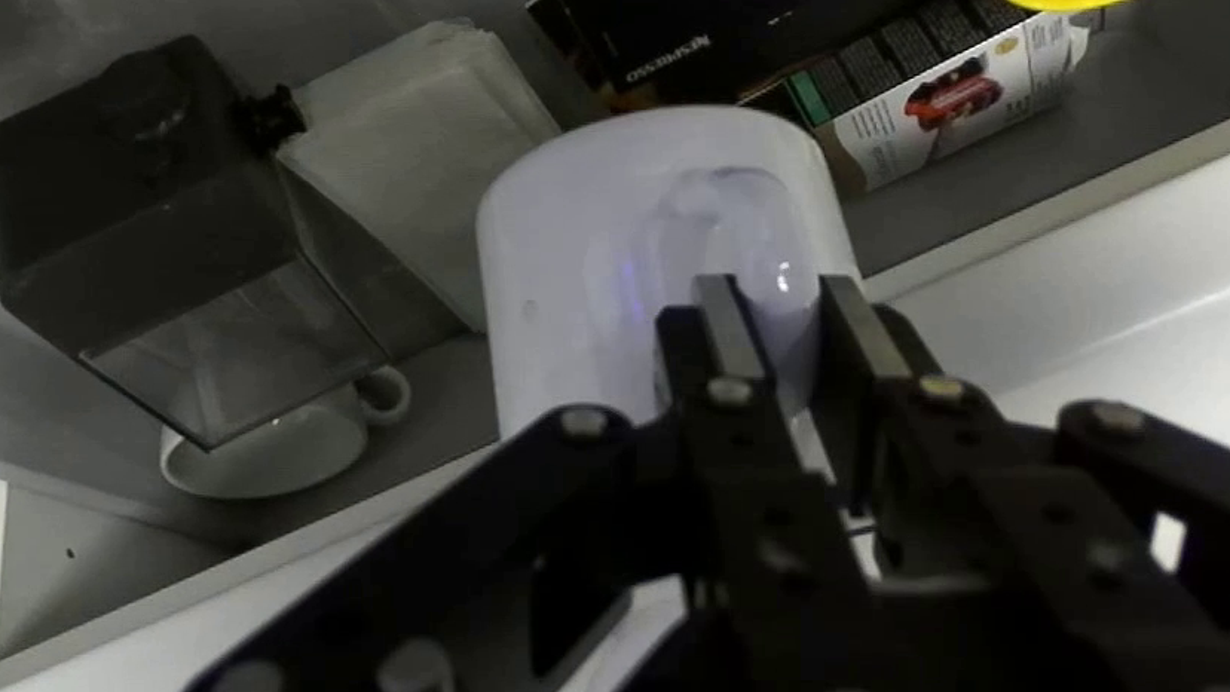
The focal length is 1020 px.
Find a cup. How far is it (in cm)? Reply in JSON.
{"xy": [299, 449], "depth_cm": 51.7}
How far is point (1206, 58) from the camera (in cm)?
43.1
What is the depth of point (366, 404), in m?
0.520
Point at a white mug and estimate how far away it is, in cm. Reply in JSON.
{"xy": [669, 196], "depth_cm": 18.2}
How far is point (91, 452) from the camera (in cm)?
47.0
